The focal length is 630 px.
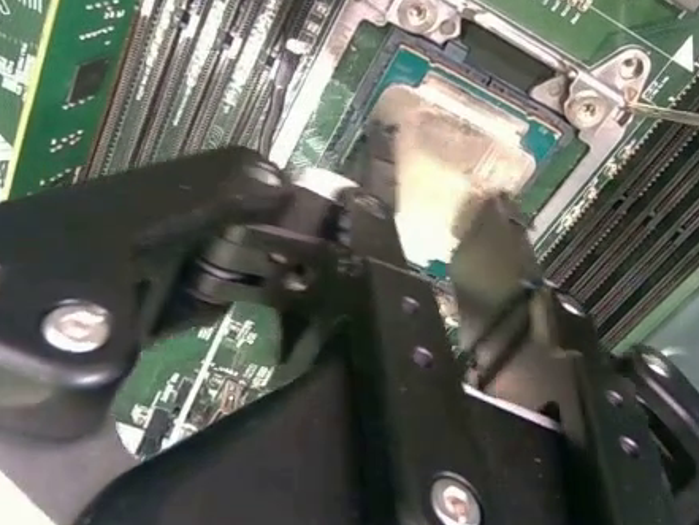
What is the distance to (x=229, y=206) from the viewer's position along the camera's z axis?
0.324ft

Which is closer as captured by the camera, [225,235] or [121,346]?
[121,346]

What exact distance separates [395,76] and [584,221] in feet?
0.215

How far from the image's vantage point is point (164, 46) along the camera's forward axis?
14.6 centimetres

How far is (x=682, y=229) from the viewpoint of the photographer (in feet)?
0.536

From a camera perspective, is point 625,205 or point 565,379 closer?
point 565,379

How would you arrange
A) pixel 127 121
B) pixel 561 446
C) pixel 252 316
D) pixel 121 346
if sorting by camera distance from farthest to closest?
pixel 252 316 > pixel 127 121 > pixel 561 446 > pixel 121 346

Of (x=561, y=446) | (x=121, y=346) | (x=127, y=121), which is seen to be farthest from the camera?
(x=127, y=121)

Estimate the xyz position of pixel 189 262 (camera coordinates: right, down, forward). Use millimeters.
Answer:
(-24, 0, 98)

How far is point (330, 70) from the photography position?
147 millimetres

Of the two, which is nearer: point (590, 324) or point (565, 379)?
point (565, 379)

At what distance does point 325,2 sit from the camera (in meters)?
0.138

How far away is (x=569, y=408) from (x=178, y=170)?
7.0cm

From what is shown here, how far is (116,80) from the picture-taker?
0.486 feet

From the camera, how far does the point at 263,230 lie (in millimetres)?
101

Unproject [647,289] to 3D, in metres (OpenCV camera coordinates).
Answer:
(0.087, 0.008, 0.179)

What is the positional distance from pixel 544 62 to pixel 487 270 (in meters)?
0.050

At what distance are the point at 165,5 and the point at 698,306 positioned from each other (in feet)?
0.540

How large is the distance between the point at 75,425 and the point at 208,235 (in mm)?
38

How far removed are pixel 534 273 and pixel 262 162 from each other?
62 mm

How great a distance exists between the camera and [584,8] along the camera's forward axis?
0.135m

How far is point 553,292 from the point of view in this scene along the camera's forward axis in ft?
0.411

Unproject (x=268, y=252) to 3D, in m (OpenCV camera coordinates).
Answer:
(-0.013, -0.002, 0.100)
